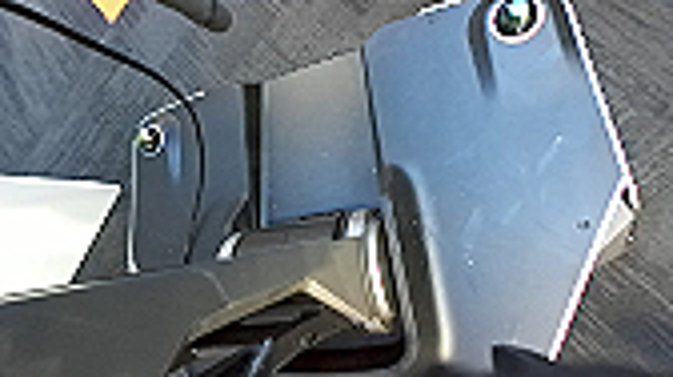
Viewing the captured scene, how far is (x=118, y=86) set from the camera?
933 millimetres

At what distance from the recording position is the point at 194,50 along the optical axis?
0.857 metres

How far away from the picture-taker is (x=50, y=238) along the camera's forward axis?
2.352 ft

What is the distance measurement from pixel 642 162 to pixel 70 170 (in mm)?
1275

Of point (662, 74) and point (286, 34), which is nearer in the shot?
point (662, 74)

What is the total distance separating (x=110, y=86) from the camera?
944 mm

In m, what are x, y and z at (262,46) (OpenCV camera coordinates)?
(-0.143, -0.323, 0.775)

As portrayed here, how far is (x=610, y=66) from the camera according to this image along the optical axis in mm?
541

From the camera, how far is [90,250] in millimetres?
850

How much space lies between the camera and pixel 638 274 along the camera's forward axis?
499mm

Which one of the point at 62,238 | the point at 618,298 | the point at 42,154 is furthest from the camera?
the point at 42,154

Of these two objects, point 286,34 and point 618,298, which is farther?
point 286,34

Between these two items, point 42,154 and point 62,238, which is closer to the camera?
point 62,238

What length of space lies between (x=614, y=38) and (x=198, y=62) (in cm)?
82.8

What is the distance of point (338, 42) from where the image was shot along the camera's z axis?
0.730 m

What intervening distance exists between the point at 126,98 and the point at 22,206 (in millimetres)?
404

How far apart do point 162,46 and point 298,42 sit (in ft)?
1.299

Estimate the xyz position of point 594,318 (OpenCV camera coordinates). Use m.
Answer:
(0.404, 0.192, 0.523)

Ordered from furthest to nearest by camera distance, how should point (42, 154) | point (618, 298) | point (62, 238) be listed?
point (42, 154) → point (62, 238) → point (618, 298)

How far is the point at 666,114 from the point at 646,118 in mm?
24

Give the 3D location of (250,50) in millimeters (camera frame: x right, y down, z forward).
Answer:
(-172, -319, 786)

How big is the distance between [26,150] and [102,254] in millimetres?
500

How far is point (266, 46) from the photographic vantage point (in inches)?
30.30
